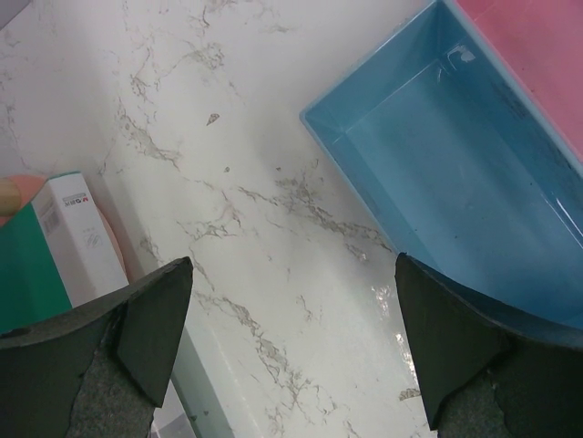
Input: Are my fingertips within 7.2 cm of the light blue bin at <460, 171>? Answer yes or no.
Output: No.
